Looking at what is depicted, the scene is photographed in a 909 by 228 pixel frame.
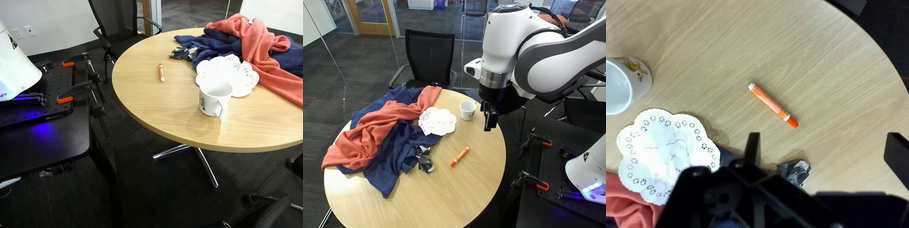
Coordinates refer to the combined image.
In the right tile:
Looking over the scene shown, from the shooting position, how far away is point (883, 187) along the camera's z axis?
0.545 meters

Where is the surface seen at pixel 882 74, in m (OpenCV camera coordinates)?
(0.250, -0.080, 0.445)

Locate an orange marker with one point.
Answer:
(773,105)

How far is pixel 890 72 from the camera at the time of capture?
0.442m

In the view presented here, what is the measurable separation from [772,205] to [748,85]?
399mm

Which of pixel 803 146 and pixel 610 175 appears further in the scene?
pixel 610 175

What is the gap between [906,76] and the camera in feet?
3.991

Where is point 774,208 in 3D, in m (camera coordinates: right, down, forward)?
(0.006, 0.035, 0.085)

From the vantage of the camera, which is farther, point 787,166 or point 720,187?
point 787,166

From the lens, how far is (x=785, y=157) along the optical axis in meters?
0.528

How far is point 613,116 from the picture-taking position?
519 mm

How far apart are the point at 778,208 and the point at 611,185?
58.8 centimetres

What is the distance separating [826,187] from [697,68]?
40.2 cm

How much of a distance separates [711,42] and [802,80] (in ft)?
0.621

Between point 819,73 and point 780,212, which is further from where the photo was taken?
point 819,73

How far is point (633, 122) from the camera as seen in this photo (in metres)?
0.520

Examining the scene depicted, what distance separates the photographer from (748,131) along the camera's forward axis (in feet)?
1.670

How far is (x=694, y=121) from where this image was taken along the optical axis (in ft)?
1.638
